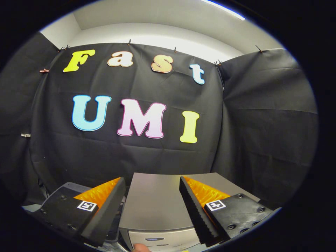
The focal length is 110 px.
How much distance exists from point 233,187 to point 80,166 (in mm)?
992

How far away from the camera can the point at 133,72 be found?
2.730 feet

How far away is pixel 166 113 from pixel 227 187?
2.382 feet

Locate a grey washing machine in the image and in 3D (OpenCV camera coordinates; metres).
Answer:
[154, 199], at (-0.029, 0.230, 0.251)

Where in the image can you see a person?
(141, 247)

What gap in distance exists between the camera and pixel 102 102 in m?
0.747

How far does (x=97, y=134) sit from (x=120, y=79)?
52.9 centimetres

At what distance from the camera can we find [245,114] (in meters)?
0.768

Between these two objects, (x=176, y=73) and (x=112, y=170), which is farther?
(x=176, y=73)

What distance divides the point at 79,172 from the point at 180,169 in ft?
2.784

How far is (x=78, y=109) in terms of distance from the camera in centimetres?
67.7

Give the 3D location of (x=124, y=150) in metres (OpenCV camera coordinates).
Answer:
(-0.313, 0.205, 0.771)

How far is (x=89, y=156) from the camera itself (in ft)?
2.227

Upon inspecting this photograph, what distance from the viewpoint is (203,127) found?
0.970 metres

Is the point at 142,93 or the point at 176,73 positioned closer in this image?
the point at 142,93

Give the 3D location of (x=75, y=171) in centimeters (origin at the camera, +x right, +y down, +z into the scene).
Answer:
(-73.3, 41.5, 62.1)

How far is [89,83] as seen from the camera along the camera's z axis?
711 millimetres

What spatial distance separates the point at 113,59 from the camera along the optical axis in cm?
78.1

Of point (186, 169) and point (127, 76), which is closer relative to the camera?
point (127, 76)
